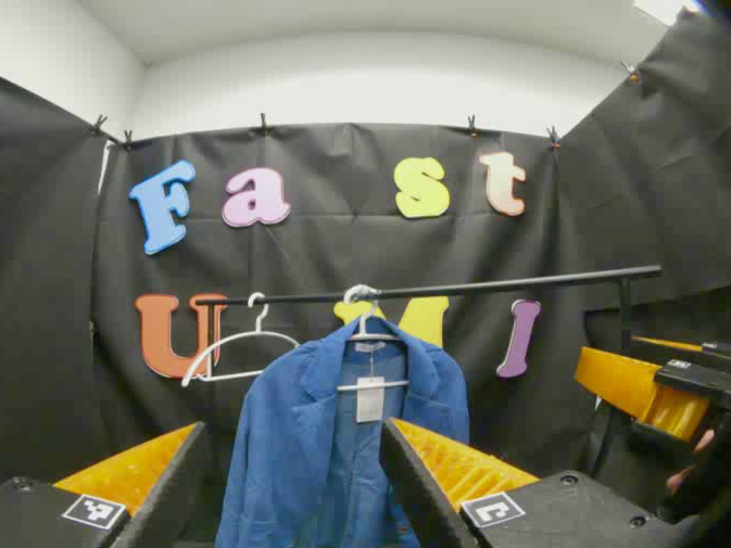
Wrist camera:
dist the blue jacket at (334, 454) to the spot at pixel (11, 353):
32.0 inches.
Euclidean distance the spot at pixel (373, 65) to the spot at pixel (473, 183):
47.1 inches.
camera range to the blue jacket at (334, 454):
20.1 inches.
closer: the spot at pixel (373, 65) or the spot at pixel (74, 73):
The spot at pixel (74, 73).
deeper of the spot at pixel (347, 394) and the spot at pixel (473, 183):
The spot at pixel (473, 183).
